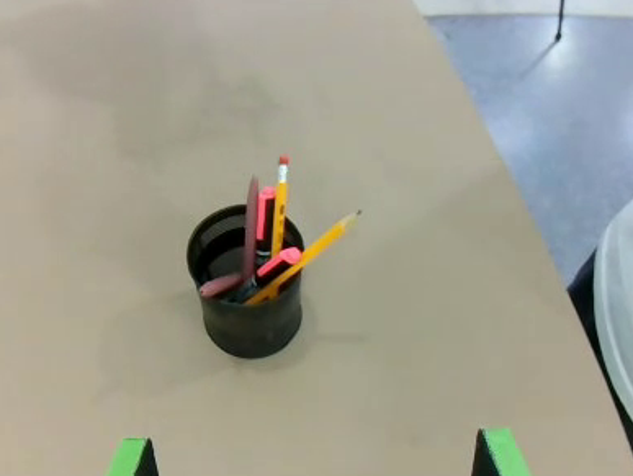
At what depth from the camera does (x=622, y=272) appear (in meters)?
0.595

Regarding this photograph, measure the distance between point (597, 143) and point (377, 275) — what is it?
5.749 feet

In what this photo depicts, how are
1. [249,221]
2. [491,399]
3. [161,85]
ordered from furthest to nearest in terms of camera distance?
[161,85]
[491,399]
[249,221]

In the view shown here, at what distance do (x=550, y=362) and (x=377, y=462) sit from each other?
176mm

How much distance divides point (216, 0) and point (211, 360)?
0.489m

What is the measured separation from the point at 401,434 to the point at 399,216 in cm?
20.6

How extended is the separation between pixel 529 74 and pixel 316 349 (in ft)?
6.456

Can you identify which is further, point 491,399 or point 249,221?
point 491,399

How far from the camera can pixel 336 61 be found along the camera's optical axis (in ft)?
2.199

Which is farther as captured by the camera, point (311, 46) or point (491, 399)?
point (311, 46)

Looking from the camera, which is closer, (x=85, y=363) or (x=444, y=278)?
(x=85, y=363)

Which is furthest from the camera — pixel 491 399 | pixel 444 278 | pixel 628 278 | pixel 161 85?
pixel 161 85

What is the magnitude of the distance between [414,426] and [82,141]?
0.434 meters

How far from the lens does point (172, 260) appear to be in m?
0.518

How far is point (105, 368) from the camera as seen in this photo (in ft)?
1.506

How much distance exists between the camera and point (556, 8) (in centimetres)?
238.2

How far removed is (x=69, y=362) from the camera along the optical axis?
1.509ft

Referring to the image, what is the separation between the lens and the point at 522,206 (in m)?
0.567

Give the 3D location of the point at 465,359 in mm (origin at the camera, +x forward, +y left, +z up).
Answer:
(479, -125, -100)

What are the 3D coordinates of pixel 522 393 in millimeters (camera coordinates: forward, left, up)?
(463, -172, -127)

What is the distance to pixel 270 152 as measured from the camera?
0.590 meters

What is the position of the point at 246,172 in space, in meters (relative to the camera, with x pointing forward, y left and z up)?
(0.575, 0.068, 0.064)

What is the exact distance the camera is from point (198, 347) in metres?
0.475
